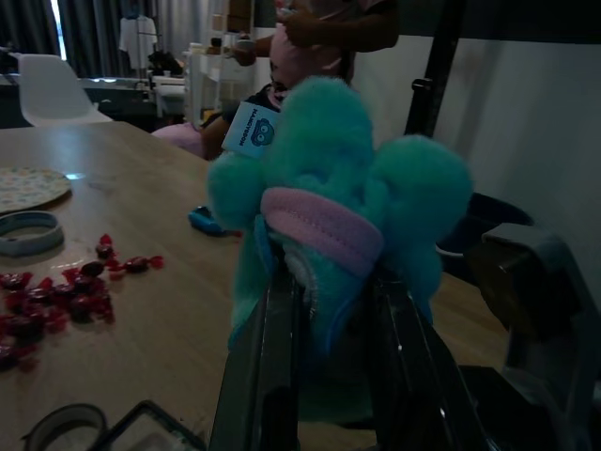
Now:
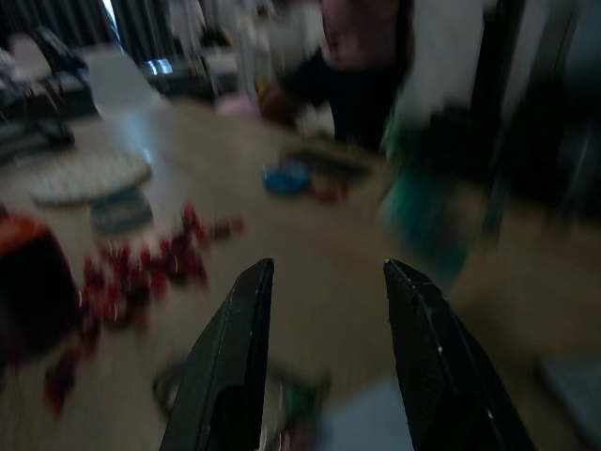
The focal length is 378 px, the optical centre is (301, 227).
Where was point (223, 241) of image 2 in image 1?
[137, 277]
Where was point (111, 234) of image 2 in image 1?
[11, 256]
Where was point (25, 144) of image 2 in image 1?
out of view
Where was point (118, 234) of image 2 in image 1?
[20, 257]
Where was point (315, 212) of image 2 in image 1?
[238, 254]
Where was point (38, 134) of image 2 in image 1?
out of view
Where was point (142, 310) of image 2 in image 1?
[31, 348]
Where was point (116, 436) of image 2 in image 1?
out of view
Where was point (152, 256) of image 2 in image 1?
[55, 287]
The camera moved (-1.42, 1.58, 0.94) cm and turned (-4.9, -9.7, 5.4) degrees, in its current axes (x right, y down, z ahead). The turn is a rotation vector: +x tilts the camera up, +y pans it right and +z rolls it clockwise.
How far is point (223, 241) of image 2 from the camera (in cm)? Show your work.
Same point in image 1: (137, 277)
Lens distortion: small
With the camera's turn undone = (137, 277) rotated by (4.9, 9.7, -5.4) degrees = (213, 254)
Disparity in y = 254 - 241 = 13 px
Pixels from centre = 254 - 227 = 27 px
Depth = (focal length * move down - pixels from centre * move ahead) / disparity = (378 * 1.58 - 27 * 0.94) / 13 = (597.24 - 25.38) / 13 = 571.86 / 13 = 44.0 cm
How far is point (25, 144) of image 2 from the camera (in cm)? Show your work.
Same point in image 1: out of view, so can't triangulate
Depth ~ 74.2 cm
